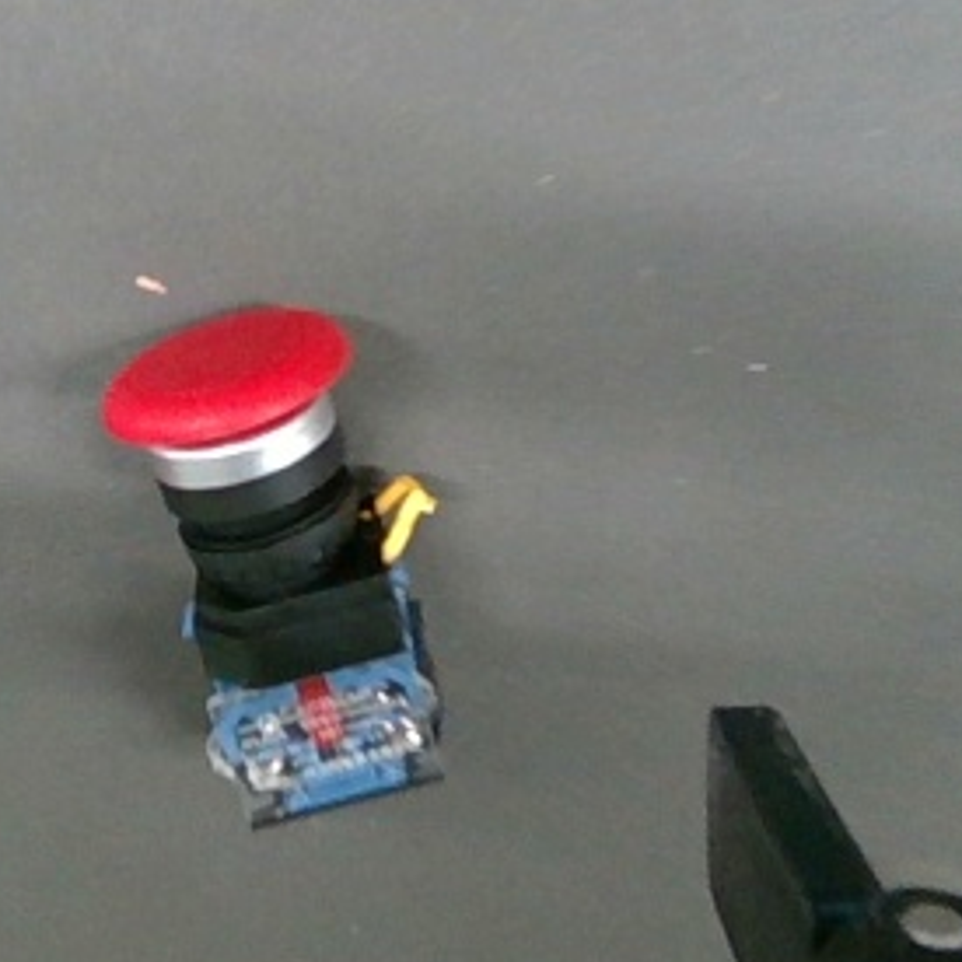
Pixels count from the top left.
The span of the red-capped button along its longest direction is 4 centimeters.
